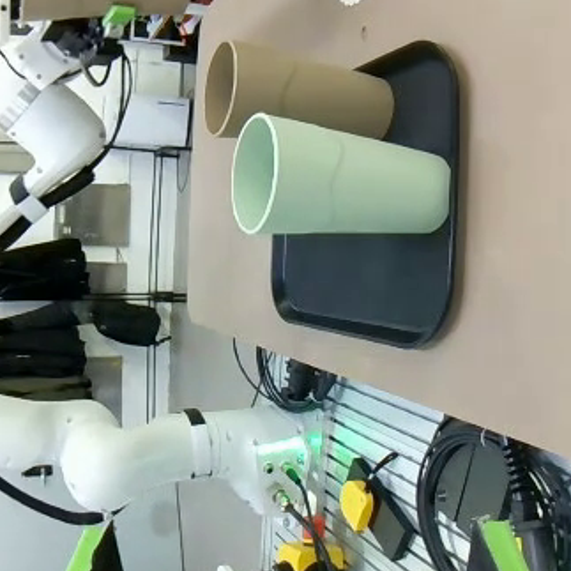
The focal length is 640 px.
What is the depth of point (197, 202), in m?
1.111
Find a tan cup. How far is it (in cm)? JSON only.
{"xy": [253, 78], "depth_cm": 48.1}
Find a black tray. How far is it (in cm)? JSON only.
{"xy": [379, 287], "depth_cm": 58.9}
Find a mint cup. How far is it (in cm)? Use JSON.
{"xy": [304, 179], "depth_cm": 41.9}
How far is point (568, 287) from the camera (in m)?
0.386
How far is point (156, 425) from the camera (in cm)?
97.5
